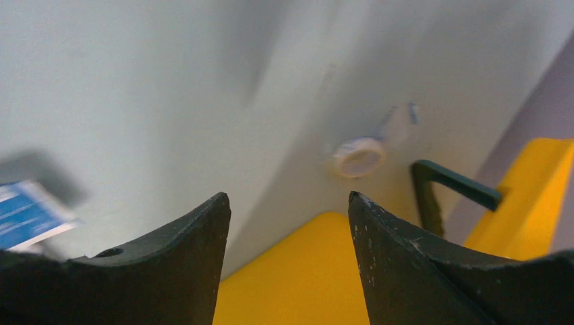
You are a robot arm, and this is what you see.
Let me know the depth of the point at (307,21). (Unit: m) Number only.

0.173

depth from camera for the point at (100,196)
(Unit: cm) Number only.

16.6

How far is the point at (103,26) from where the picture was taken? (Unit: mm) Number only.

134

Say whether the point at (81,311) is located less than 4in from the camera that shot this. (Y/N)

Y

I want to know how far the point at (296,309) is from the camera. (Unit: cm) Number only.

19.0

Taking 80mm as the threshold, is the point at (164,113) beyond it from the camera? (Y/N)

Y

